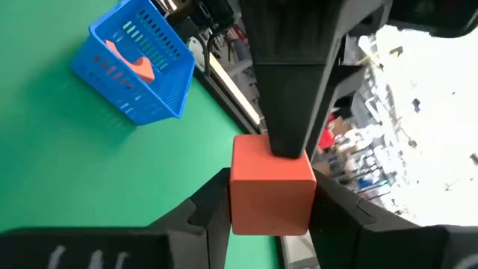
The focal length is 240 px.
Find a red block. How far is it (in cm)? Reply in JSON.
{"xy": [272, 183], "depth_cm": 8.4}
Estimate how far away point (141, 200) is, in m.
0.244
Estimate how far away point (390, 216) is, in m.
0.063
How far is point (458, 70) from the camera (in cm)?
293.0
